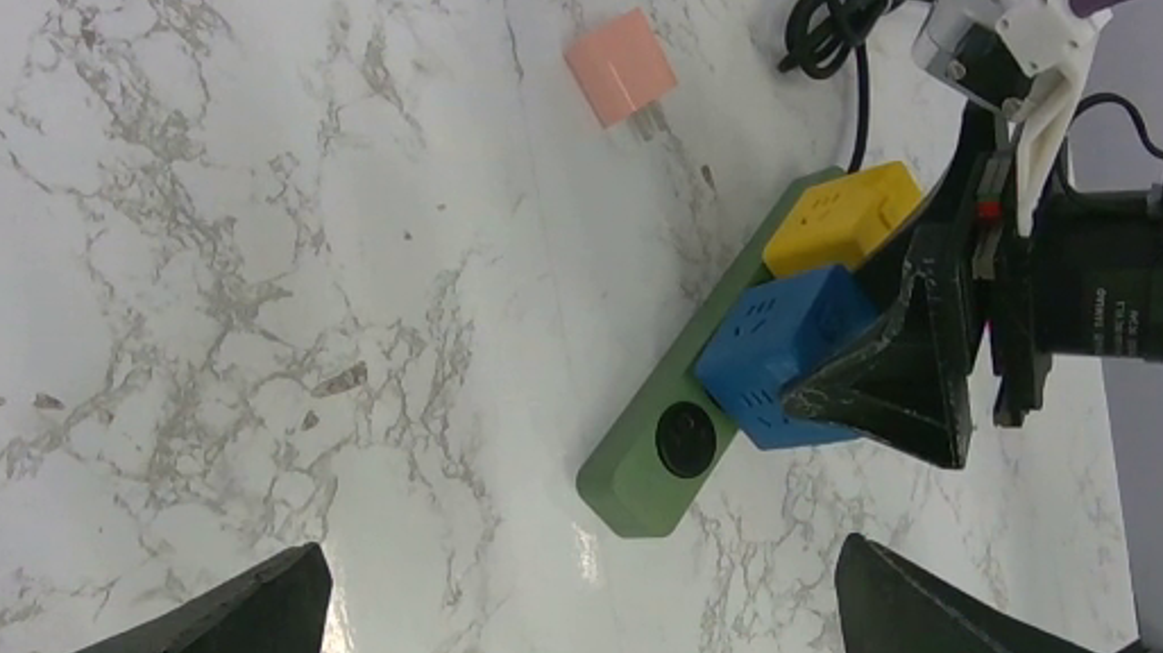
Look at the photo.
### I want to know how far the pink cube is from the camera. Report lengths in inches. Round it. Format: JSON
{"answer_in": 17}

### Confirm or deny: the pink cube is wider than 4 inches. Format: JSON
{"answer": false}

